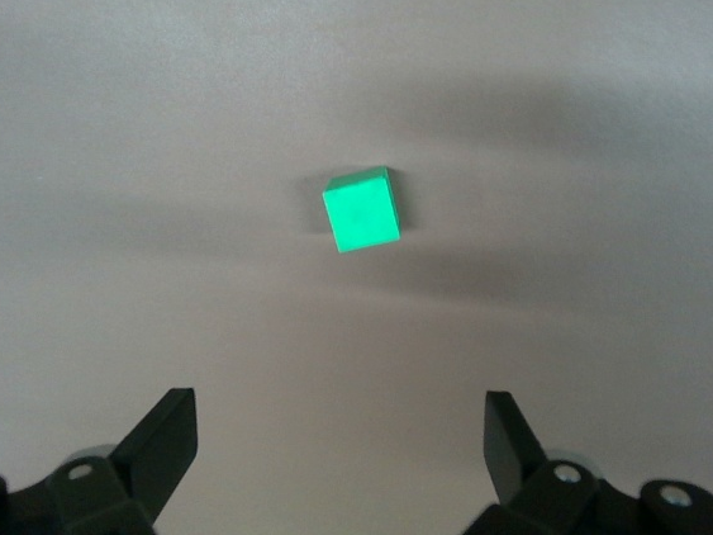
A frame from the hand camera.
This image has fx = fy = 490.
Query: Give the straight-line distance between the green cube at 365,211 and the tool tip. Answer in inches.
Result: 4.7 inches away.
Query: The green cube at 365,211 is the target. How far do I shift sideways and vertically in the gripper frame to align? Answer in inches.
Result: You'd move 0.3 inches to the right and 2.6 inches up.
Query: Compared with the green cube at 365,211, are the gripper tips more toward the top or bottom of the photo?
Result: The gripper tips are nearer the bottom of the photo than the green cube at 365,211.
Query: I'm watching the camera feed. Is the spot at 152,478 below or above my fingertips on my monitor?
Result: The spot at 152,478 appears below the fingertips in the photo.
